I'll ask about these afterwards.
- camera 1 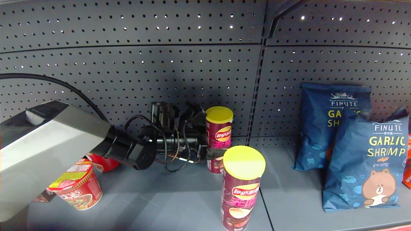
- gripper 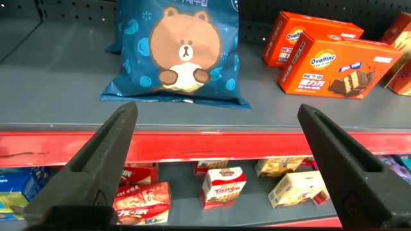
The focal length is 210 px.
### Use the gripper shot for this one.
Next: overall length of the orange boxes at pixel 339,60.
18.0 centimetres

